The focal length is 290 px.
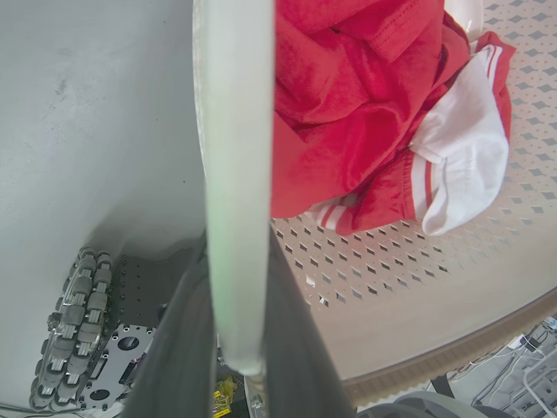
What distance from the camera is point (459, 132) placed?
214mm

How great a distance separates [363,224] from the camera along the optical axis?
231mm

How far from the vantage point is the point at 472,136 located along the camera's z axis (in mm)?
213

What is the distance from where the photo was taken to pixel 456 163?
22.0 cm

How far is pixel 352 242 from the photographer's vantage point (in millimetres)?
235

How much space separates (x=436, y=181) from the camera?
22.4cm

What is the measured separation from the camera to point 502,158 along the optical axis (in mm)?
221

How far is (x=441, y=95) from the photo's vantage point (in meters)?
0.221
